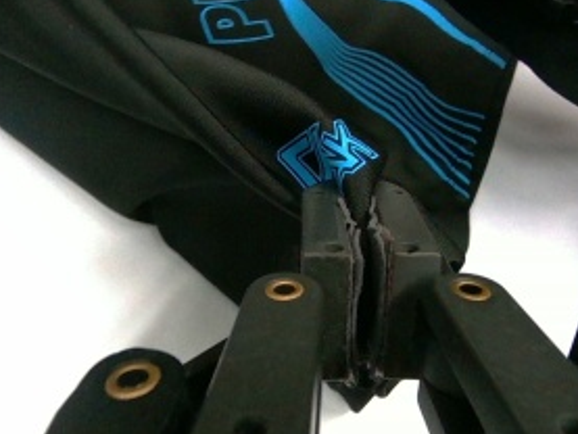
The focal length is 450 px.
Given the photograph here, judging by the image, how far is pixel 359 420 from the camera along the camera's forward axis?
187 millimetres

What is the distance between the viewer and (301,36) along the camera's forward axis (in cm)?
26.9

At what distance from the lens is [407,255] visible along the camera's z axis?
7.8cm

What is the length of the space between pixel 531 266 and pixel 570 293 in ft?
0.076

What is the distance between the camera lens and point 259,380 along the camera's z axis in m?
0.056

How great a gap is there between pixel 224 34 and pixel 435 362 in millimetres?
237

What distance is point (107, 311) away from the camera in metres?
0.193

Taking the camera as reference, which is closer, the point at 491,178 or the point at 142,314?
the point at 142,314

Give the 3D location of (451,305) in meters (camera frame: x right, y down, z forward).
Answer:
(0.025, 0.014, 0.069)

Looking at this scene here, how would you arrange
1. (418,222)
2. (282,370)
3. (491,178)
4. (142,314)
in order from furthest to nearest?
(491,178) > (142,314) > (418,222) > (282,370)

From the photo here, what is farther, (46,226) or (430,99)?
(430,99)

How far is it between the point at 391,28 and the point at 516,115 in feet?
0.311

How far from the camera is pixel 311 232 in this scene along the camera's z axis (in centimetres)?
8.8

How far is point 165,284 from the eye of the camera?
0.658ft

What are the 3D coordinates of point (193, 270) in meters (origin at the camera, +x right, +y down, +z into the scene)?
(-0.042, 0.024, 0.204)

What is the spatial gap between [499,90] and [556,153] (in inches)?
1.98

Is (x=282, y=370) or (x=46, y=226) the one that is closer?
(x=282, y=370)

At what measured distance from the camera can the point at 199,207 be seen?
19.7 cm

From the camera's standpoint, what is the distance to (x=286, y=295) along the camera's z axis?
0.076m

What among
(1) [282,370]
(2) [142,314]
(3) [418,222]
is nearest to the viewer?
(1) [282,370]

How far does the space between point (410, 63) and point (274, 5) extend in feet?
0.301

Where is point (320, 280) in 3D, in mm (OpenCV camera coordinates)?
(6, 11, 81)

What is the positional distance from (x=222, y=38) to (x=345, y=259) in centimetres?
21.7
